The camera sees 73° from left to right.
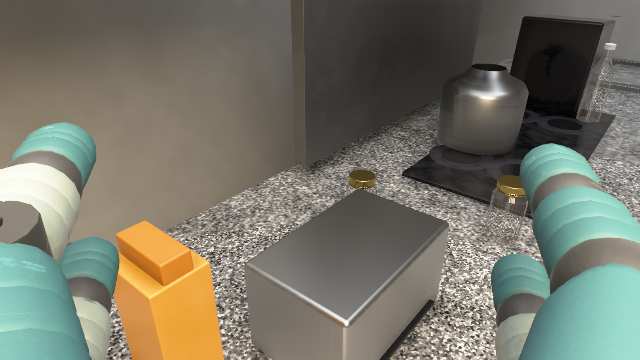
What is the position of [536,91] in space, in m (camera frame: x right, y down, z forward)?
(0.805, -0.329, 1.599)

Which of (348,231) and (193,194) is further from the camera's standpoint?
(193,194)

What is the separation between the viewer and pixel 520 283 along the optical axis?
4.81 inches

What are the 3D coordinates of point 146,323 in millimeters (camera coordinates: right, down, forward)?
(-138, 114, 343)

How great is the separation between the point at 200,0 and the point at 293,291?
136.1cm

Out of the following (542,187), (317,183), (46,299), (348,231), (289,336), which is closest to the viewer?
(46,299)

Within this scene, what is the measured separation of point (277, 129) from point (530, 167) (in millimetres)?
2024

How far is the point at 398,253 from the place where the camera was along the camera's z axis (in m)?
0.61

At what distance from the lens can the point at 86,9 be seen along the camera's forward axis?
4.213 ft

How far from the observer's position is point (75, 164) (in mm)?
103

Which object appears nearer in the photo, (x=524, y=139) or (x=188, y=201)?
(x=524, y=139)

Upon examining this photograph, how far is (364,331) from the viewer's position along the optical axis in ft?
1.75

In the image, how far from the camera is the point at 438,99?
1.76m

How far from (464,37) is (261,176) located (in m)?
1.10

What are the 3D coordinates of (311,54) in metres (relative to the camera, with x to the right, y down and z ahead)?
(-0.021, -0.304, 1.042)

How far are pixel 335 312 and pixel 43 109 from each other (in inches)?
47.00

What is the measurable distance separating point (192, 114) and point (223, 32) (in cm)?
34.4

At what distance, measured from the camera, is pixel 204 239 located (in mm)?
904

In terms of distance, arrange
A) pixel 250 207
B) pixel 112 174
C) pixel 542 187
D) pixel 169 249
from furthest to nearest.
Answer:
pixel 112 174 → pixel 250 207 → pixel 169 249 → pixel 542 187

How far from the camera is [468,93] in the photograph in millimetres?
1180

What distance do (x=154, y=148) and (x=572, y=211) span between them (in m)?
1.67

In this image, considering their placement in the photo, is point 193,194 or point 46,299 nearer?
point 46,299

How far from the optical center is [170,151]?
1664mm
